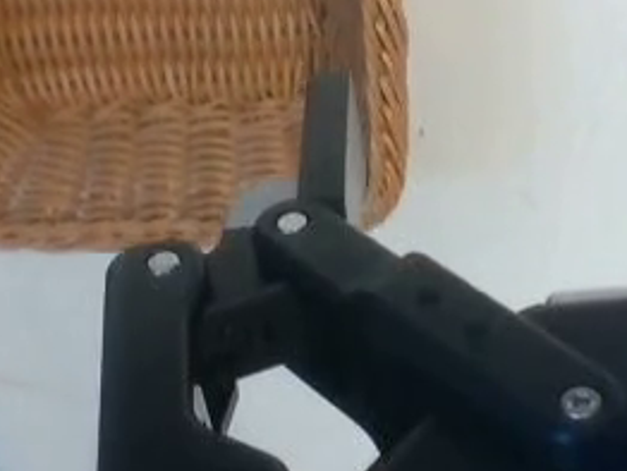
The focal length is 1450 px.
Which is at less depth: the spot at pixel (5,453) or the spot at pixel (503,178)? spot at pixel (503,178)
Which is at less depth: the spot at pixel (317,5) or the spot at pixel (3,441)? spot at pixel (317,5)
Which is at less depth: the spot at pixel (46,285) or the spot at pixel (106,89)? spot at pixel (106,89)
